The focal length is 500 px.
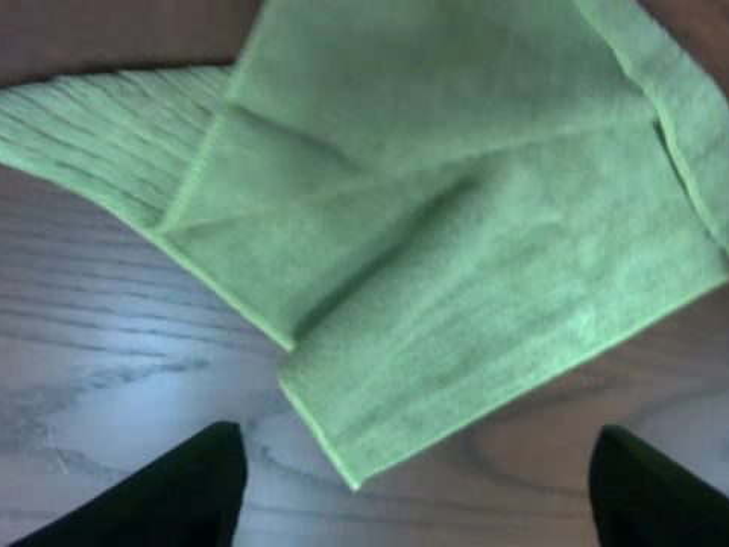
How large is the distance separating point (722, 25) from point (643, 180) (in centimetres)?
8.8

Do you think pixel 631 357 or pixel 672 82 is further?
pixel 631 357

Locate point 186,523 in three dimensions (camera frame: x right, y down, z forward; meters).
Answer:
(-0.027, 0.038, 0.078)

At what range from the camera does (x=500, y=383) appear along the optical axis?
25.6cm

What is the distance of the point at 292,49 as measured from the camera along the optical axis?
20.4 cm

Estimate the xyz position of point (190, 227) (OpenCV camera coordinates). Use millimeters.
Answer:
(-71, -19, 211)

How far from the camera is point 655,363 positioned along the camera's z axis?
27.1 centimetres

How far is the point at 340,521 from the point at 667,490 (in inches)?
8.82

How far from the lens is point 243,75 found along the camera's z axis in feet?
0.668

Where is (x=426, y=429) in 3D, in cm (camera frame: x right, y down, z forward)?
(3.2, 8.1, 25.4)

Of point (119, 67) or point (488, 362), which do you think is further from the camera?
point (488, 362)

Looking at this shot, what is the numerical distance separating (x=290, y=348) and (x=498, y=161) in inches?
5.10

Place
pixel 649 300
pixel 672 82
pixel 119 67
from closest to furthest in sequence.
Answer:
pixel 119 67
pixel 672 82
pixel 649 300

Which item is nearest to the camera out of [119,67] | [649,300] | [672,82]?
[119,67]

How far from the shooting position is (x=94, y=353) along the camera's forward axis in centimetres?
21.9

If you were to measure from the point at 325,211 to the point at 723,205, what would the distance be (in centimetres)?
21.8

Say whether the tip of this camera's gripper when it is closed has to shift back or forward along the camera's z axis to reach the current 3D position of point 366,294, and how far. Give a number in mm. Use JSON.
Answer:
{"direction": "forward", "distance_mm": 136}

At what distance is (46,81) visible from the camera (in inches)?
7.63

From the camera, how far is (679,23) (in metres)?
0.229

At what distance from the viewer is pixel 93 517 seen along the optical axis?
63mm

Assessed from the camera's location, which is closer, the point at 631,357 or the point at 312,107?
the point at 312,107

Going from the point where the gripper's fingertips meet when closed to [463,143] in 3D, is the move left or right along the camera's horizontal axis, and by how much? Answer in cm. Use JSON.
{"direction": "right", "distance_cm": 3.6}

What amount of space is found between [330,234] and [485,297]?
0.083 metres

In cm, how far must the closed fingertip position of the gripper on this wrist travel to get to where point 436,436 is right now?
17.2

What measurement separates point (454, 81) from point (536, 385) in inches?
6.36

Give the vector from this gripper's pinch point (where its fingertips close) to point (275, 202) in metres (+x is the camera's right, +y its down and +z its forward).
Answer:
(-0.046, -0.064, 0.119)

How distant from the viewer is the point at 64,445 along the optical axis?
0.738 ft
